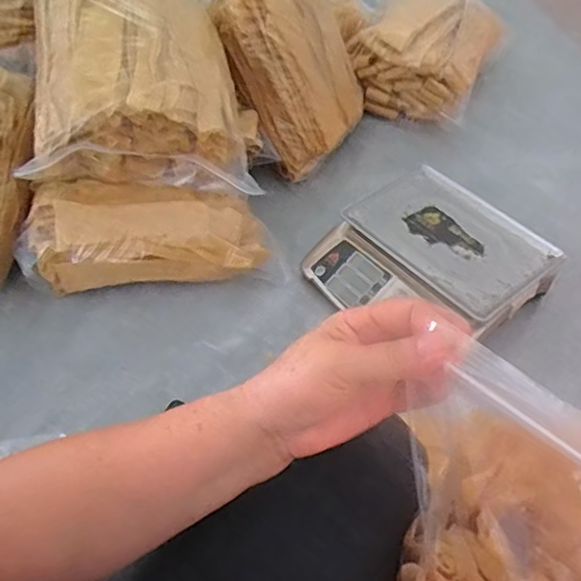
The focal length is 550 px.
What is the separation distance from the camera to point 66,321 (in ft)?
3.321

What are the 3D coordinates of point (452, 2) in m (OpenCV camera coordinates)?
(0.398, -0.711, 1.409)

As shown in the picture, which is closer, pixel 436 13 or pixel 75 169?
pixel 75 169

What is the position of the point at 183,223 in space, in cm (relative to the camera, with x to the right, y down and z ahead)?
(-19.2, -12.1, 98.8)

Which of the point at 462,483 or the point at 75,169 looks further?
the point at 75,169

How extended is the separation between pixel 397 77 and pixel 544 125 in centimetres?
39.5

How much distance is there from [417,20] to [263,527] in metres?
1.295

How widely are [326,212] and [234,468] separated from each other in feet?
3.263

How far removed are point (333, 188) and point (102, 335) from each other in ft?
2.010

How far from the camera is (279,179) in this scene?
1.240 metres

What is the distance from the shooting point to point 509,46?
1.683m

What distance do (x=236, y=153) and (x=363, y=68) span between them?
55.4cm

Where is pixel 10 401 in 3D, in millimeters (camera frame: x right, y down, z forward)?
(-494, 196, 941)

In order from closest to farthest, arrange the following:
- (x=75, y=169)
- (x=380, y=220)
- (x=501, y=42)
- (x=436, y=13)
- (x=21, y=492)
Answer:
(x=21, y=492), (x=75, y=169), (x=380, y=220), (x=436, y=13), (x=501, y=42)

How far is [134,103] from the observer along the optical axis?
0.872 meters

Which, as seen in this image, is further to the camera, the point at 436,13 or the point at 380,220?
the point at 436,13

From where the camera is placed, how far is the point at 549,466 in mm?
316

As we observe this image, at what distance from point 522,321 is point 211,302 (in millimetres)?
574

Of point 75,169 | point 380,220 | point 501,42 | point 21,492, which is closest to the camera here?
point 21,492

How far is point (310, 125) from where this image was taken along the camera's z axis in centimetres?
119.5

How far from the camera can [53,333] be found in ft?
3.268

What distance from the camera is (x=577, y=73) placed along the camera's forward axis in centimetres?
161.2

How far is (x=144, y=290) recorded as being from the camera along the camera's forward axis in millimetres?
1036
